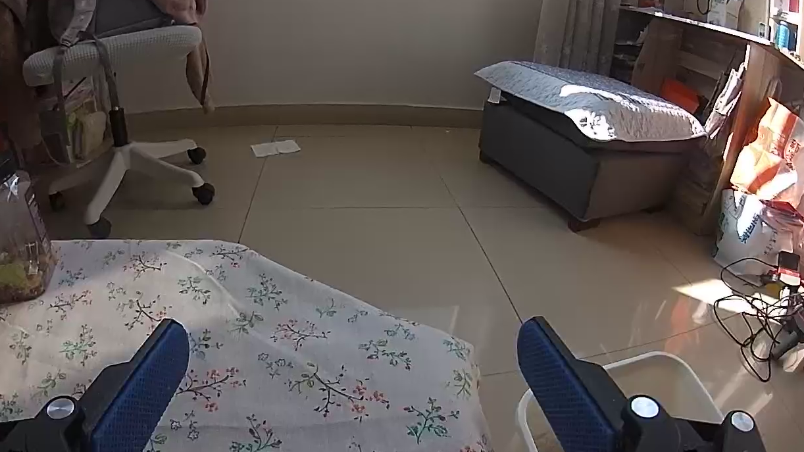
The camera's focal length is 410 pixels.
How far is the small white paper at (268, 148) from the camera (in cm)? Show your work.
True span ~ 17.5 cm
Endpoints: (252, 151), (298, 145)
Span in the image = sqrt((298 - 252)**2 + (151 - 145)**2) = 46 px
Distance from the camera = focal length * true span / span in the image = 410 * 17.5 / 46 = 156.0 cm
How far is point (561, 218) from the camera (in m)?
1.09
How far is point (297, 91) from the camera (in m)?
1.72
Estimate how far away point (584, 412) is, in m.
0.07
